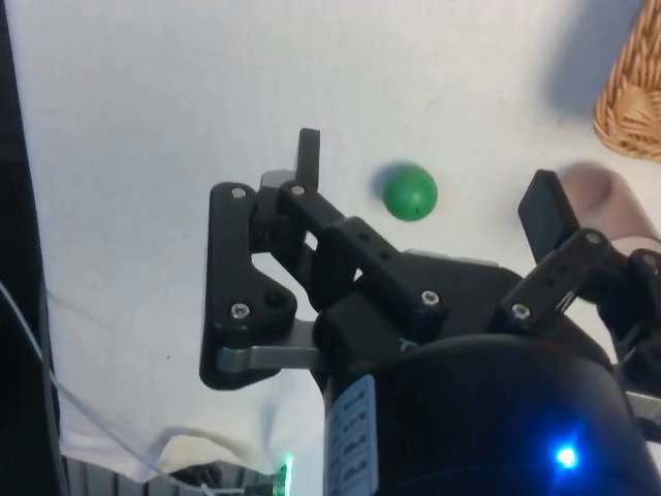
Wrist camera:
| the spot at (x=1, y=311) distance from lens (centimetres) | 63.1 |
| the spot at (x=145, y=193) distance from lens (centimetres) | 53.0 |
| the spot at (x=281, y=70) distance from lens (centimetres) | 45.4 |
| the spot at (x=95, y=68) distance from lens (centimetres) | 45.9 |
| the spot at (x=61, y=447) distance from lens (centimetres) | 78.0 |
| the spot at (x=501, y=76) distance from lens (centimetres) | 45.2 |
